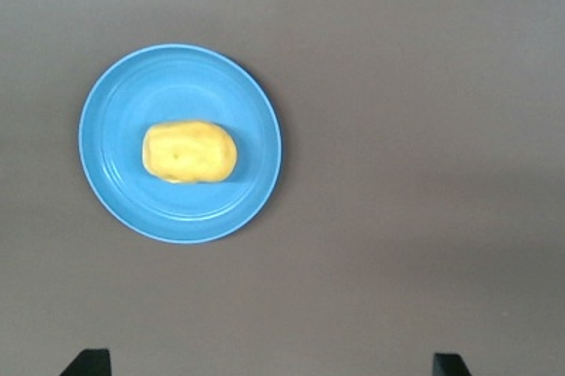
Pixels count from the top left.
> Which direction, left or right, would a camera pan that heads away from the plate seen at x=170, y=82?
right
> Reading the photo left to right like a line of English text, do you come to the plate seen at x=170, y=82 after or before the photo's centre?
before
